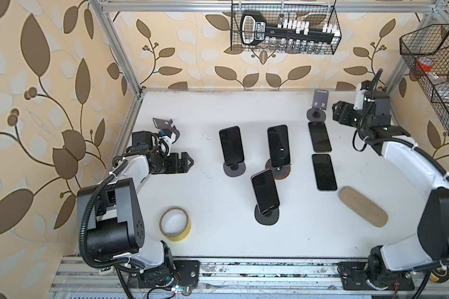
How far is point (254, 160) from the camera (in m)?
0.991
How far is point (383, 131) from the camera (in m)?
0.642
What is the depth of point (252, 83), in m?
1.244
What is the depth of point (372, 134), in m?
0.647
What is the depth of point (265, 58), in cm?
112.9
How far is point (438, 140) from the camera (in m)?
0.945
